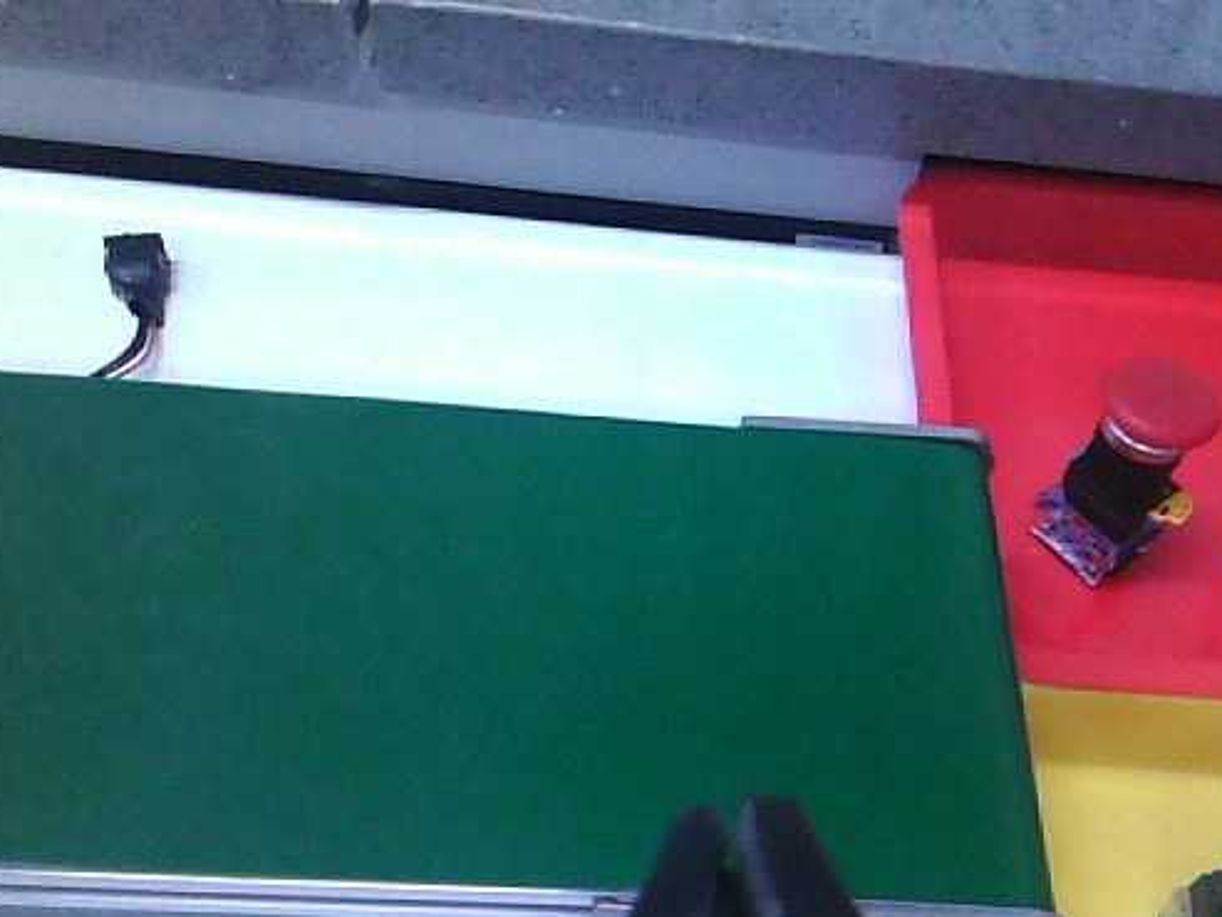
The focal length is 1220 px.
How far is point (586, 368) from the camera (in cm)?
47.4
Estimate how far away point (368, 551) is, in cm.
32.9
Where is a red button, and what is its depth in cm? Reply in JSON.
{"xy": [1163, 402], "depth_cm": 38.3}
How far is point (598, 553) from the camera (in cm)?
33.6
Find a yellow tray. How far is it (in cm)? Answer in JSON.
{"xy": [1158, 786], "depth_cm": 38.6}
